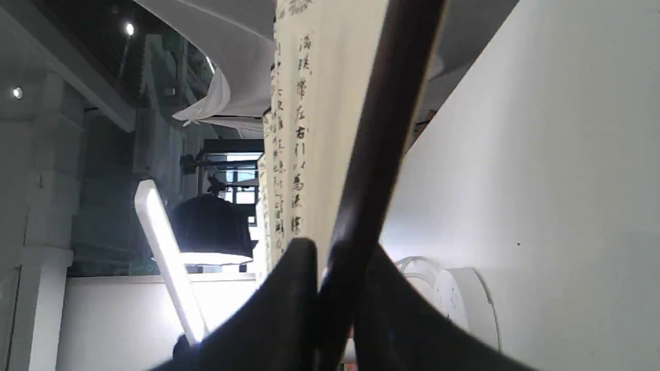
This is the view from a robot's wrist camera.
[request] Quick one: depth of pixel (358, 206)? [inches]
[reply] 3.4
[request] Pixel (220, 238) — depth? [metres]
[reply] 3.634
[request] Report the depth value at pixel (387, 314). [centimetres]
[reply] 7.9
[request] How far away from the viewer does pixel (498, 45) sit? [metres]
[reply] 0.492
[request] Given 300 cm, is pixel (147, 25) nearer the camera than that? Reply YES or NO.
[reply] NO
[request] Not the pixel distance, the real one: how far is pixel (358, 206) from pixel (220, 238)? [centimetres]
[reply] 370.8
